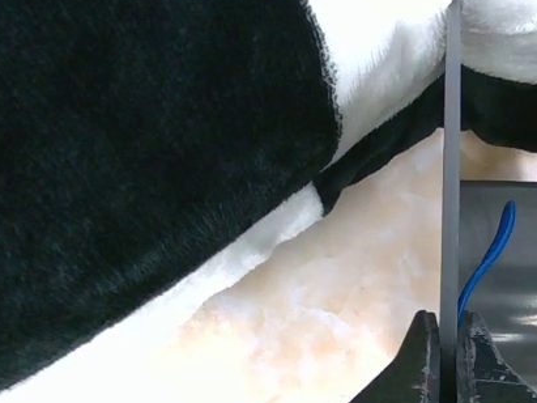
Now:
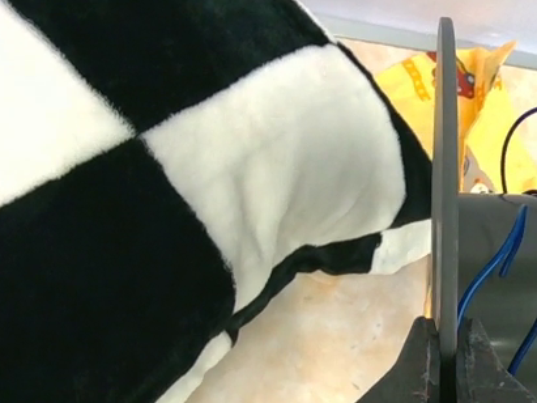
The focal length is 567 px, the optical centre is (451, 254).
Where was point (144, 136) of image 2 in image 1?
out of view
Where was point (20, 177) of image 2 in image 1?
out of view
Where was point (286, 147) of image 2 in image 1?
out of view
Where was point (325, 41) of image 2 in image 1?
out of view
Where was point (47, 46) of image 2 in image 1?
out of view
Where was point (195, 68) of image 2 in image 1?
out of view
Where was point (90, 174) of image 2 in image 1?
out of view
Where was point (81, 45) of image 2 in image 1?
out of view
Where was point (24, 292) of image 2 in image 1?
out of view
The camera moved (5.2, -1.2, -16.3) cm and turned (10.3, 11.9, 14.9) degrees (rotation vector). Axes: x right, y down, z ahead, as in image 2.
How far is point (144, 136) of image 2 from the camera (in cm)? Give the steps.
In image 1: out of view, so can't triangulate
Depth by eye ≈ 26.2 cm
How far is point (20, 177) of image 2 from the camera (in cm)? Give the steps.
In image 1: out of view, so can't triangulate
Depth by eye ≈ 22.9 cm
